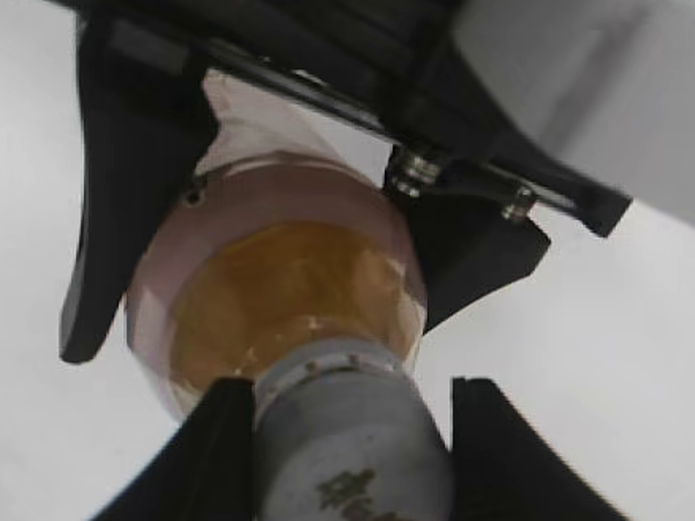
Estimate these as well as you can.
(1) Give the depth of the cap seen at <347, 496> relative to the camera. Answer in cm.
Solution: 10.6 cm
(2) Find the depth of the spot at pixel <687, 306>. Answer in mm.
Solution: 357 mm
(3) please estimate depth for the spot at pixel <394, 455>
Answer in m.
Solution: 0.105 m
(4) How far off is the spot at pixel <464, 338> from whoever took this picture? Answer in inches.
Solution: 13.7 in
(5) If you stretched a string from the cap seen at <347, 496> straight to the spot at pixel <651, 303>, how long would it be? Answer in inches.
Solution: 11.2 in
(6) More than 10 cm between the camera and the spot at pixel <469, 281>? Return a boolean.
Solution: true
